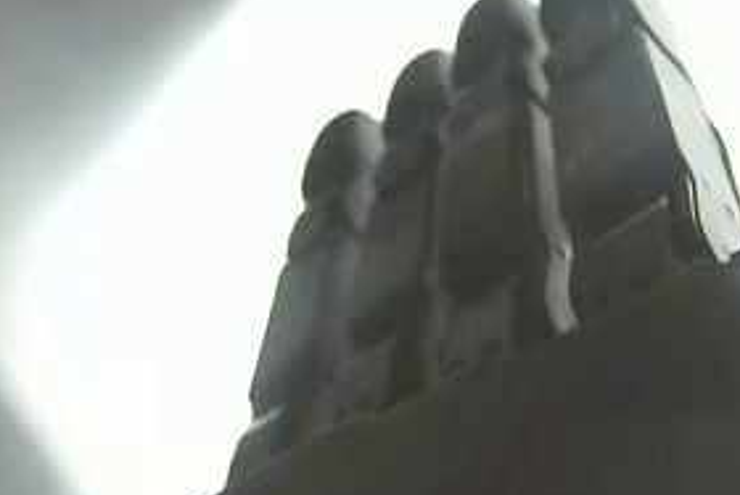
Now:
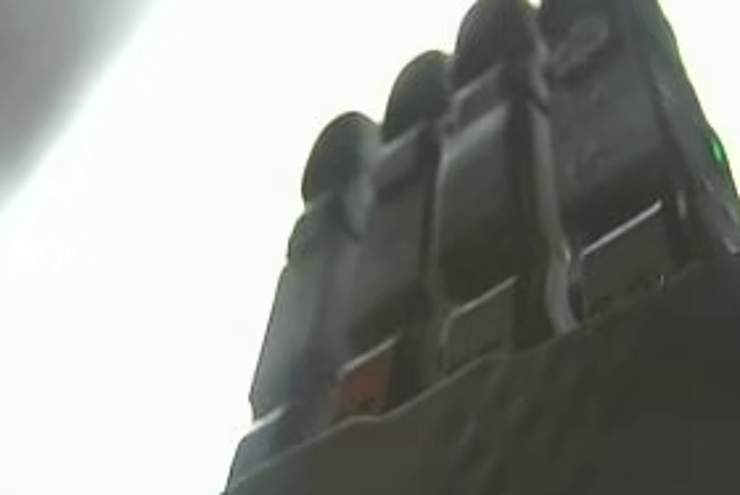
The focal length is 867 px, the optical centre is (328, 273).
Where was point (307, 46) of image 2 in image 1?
out of view
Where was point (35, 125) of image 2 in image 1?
out of view
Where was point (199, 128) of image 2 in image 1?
out of view
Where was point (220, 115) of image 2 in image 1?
out of view
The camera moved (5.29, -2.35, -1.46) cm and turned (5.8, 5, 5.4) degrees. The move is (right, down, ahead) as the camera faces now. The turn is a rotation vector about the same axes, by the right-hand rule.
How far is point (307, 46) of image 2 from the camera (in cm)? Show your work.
Match in image 1: out of view, so can't triangulate
Depth ≈ 38.8 cm
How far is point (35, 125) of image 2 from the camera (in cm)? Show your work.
Match in image 1: out of view, so can't triangulate
Depth ≈ 41.6 cm
